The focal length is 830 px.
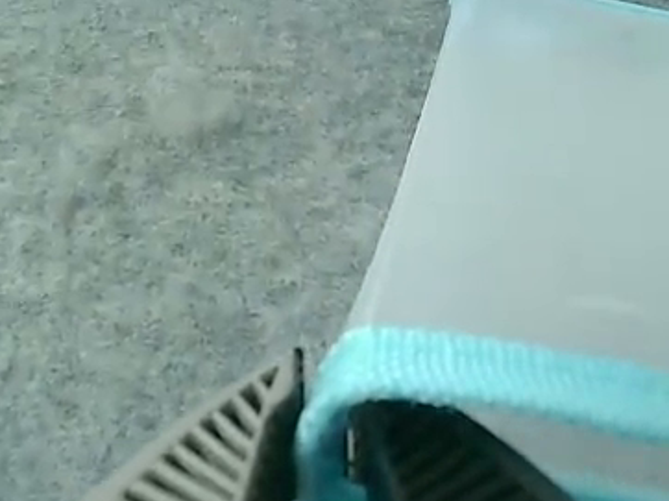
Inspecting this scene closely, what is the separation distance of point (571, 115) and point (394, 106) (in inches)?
2.13

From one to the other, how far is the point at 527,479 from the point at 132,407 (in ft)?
0.44

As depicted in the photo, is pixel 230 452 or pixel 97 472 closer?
pixel 230 452

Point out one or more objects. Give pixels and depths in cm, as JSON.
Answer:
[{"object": "pouch", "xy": [649, 196], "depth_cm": 20.2}]

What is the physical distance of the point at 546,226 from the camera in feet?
0.66

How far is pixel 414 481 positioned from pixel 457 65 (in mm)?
159

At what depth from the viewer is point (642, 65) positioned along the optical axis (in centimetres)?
22.6

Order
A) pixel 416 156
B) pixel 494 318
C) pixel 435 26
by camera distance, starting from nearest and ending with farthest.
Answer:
pixel 494 318 < pixel 416 156 < pixel 435 26

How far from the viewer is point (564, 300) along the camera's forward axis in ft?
0.63

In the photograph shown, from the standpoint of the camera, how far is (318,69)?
0.841ft

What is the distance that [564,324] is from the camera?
0.19 m

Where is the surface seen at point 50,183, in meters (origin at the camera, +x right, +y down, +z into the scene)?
(-0.081, -0.019, 0.246)

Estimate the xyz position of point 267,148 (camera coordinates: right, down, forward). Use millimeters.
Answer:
(-19, -29, 243)

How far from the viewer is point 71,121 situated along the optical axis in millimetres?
257

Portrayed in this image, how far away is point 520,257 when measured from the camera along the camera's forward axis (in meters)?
0.20

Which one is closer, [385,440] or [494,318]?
[385,440]

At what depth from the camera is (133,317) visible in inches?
8.68

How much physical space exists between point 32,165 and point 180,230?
5.2cm
